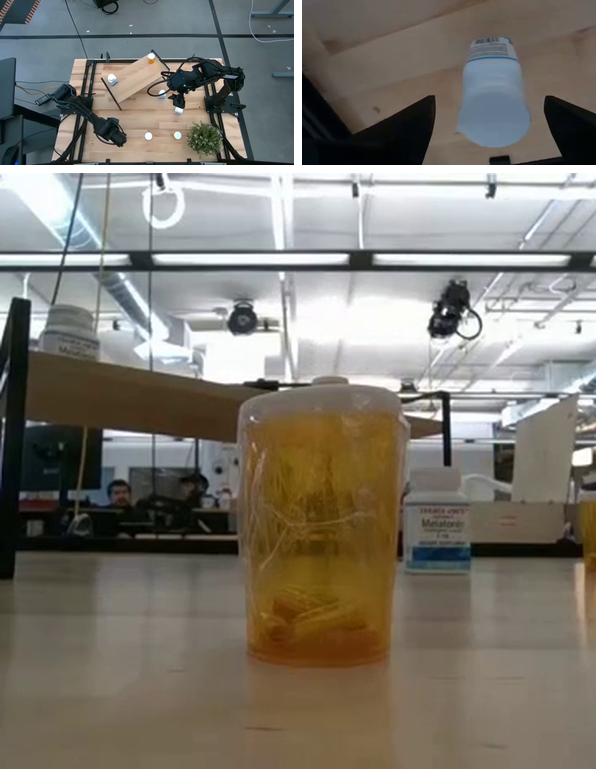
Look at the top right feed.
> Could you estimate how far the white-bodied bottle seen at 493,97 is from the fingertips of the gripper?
0.6 inches.
